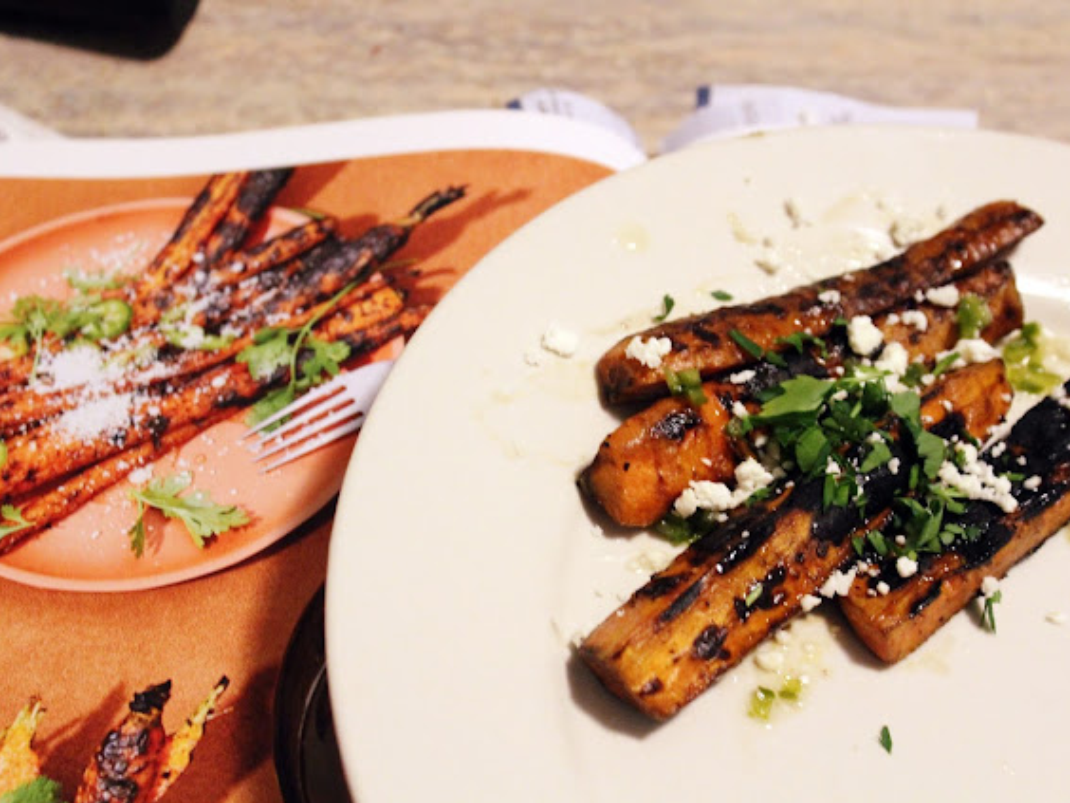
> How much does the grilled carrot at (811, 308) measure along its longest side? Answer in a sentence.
I'd put the grilled carrot at (811, 308) at 11.5 cm.
